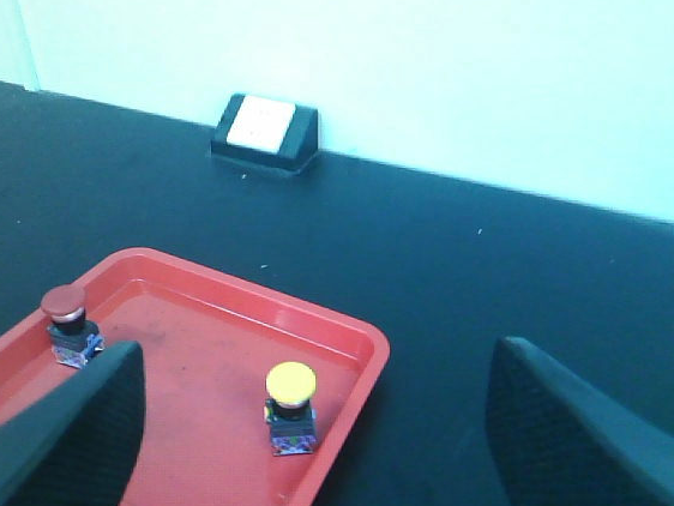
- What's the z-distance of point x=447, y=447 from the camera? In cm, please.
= 50.9
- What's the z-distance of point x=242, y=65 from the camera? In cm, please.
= 91.7
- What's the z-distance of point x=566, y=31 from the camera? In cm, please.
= 72.7
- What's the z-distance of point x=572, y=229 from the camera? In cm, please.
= 78.9
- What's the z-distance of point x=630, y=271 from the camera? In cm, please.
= 72.2
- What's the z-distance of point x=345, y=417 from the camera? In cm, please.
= 48.7
